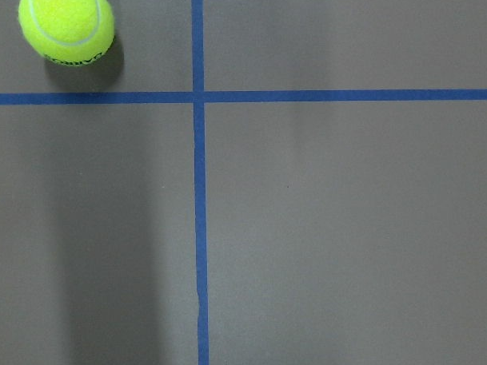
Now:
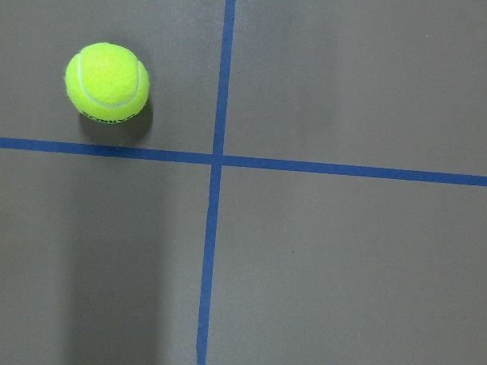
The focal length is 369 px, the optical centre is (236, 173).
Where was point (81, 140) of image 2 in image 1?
[51, 89]
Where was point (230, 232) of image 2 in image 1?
[220, 172]
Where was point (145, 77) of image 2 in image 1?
[107, 8]
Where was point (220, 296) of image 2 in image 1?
[216, 238]
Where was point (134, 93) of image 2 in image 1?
[96, 26]
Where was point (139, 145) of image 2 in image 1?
[113, 89]
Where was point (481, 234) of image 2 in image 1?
[483, 151]
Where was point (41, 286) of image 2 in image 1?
[31, 244]
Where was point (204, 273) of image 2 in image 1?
[197, 217]
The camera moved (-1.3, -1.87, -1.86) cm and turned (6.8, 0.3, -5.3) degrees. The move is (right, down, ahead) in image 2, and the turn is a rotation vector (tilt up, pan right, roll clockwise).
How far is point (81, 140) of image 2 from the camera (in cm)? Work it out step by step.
Same point in image 1: (51, 89)
Lens distortion: small
Corrected for the turn = (51, 89) rotated by (-6.8, -0.3, 5.3) degrees = (59, 117)
Shift in y = 117 − 140 = -23 px
Pixels from centre = 117 − 173 = -56 px
Depth = (focal length × move down − pixels from centre × move ahead) / shift = (369 × (-1.87) − (-56) × (-1.86)) / (-23) = (-690.03 − 104.16) / (-23) = -794.19 / (-23) = 34.5 cm
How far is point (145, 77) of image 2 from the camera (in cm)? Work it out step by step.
Same point in image 1: (107, 8)
Lens distortion: small
Corrected for the turn = (107, 8) rotated by (-6.8, -0.3, 5.3) degrees = (124, 47)
Shift in y = 47 − 77 = -30 px
Pixels from centre = 47 − 173 = -126 px
Depth = (focal length × move down − pixels from centre × move ahead) / shift = (369 × (-1.87) − (-126) × (-1.86)) / (-30) = (-690.03 − 234.36) / (-30) = -924.39 / (-30) = 30.8 cm
